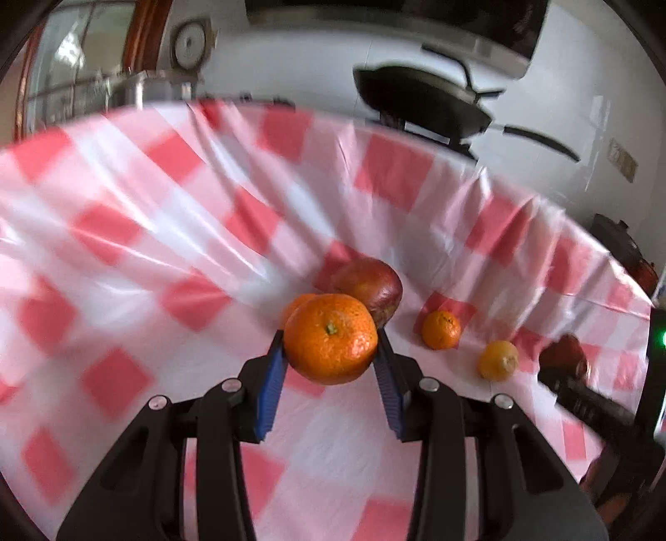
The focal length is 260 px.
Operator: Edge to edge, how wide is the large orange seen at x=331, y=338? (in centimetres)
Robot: About 4.1 centimetres, judging by the image.
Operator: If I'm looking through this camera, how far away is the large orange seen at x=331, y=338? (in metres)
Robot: Estimated at 0.101 metres.
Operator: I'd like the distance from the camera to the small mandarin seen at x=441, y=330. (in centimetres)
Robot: It's 22.4 centimetres away.
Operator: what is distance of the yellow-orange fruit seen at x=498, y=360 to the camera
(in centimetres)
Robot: The yellow-orange fruit seen at x=498, y=360 sits about 19.5 centimetres away.
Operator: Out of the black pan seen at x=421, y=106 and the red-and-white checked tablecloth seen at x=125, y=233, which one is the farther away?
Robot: My answer is the black pan.
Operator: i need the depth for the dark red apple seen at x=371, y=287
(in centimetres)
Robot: 20.5 centimetres.
